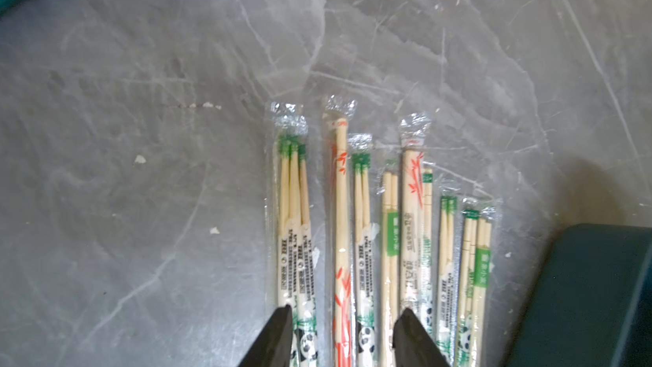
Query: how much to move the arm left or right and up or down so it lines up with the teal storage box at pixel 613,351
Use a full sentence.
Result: In the wrist camera view, aligning the jaws with the teal storage box at pixel 613,351 takes a move of 16.8 cm to the right and 7.5 cm down.
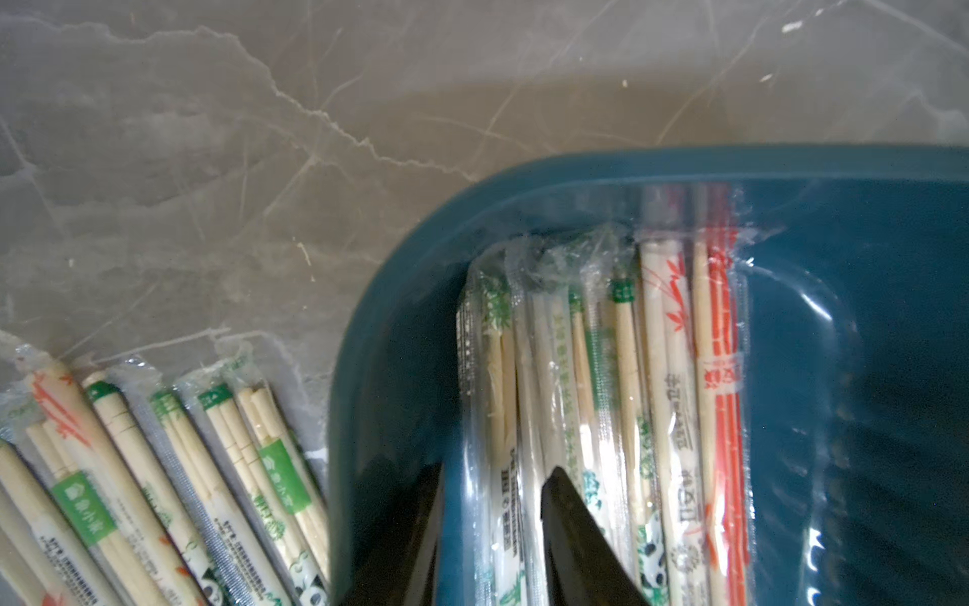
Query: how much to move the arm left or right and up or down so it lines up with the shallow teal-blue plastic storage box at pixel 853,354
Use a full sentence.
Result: In the wrist camera view, aligning the jaws with the shallow teal-blue plastic storage box at pixel 853,354 takes a move of 12.7 cm to the right and 1.8 cm up.
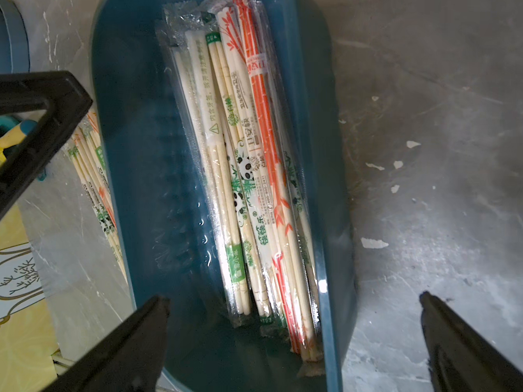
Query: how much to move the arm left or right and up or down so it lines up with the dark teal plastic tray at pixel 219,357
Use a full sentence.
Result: In the wrist camera view, aligning the jaws with the dark teal plastic tray at pixel 219,357 takes a move of 4.6 cm to the left and 11.0 cm down.
